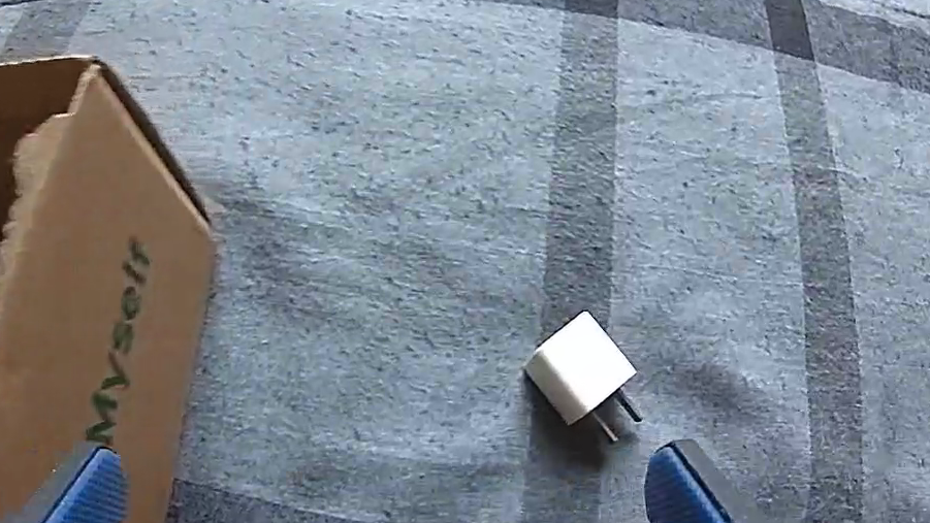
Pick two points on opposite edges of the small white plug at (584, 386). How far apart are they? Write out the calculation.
Actual span ≈ 3.0 cm
Edges: (556, 409), (624, 356)
Apparent span = √((624 - 556)² + (409 - 356)²) = 86 px
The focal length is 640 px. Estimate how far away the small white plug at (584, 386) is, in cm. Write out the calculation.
Distance = focal length × actual span / apparent span = 640 × 3.0 / 86 = 22.3 cm
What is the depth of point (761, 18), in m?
0.287
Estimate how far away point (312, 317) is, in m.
0.245
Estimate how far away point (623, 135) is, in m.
0.265
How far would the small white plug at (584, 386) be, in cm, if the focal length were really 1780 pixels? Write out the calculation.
Distance = focal length × actual span / apparent span = 1780 × 3.0 / 86 = 62.1 cm
